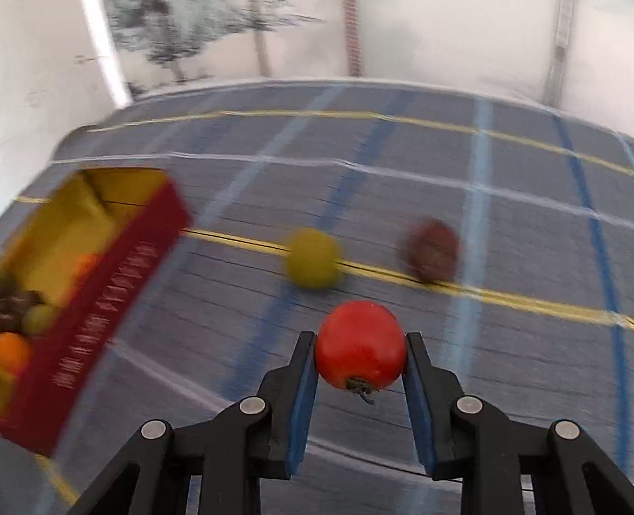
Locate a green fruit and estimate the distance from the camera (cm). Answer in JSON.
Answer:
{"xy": [313, 259], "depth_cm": 18.1}

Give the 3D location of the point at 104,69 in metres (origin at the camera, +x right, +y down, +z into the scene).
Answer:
(-1.217, -1.017, 1.351)

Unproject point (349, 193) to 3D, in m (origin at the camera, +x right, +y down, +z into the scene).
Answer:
(0.025, -0.050, 0.258)

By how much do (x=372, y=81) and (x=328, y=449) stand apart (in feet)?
1.558

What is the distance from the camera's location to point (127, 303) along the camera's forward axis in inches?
8.30

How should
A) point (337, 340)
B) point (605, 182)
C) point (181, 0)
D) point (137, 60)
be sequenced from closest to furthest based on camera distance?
point (337, 340)
point (605, 182)
point (181, 0)
point (137, 60)

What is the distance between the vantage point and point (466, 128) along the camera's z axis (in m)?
0.313

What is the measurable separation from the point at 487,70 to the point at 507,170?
531 millimetres

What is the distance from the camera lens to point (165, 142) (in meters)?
0.405

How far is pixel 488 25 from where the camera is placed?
0.519 m

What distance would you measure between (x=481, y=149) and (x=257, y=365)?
0.275 metres

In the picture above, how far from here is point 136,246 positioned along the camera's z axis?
214 mm

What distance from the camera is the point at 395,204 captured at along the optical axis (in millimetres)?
242

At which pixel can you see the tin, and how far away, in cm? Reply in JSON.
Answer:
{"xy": [107, 301], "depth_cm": 19.3}

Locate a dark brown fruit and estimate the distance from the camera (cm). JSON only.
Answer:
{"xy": [435, 251], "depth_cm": 17.6}

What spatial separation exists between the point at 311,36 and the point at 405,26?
307 millimetres

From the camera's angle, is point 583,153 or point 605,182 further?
point 583,153

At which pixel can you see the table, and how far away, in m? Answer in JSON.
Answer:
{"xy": [551, 225], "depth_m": 0.204}

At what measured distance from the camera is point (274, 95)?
453 millimetres

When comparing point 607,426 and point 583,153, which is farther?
point 583,153

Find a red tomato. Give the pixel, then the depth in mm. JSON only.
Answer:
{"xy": [360, 343], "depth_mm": 99}

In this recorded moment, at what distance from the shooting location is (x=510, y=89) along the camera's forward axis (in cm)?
59.8
